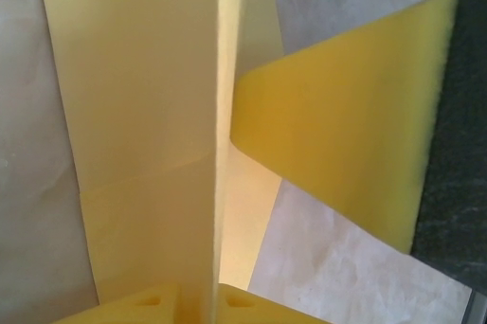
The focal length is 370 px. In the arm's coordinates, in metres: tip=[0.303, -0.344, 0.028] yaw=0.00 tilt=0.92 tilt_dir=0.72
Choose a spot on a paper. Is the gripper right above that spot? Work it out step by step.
Paper: at (142, 76)
Where the gripper would land: (163, 291)
Offset right in the image ~ -0.017 m
Offset up in the image ~ 0.054 m
Image right, in the arm's axes = (cos(yaw), sin(yaw)) = (cos(0.00), sin(0.00)) = (1.000, 0.000)
Image up, in the arm's axes = (-sin(yaw), cos(yaw)) = (0.000, 1.000)
Move = offset right * image right + offset up * image up = -0.017 * (1.000, 0.000) + 0.054 * (0.000, 1.000) = (-0.017, 0.054) m
New position = tip + move = (0.303, -0.344) + (-0.017, 0.054) = (0.286, -0.290) m
Distance to move = sqrt((-0.017)**2 + 0.054**2) = 0.057 m
Lined up (within 0.02 m)? 0.057 >= 0.02, so no
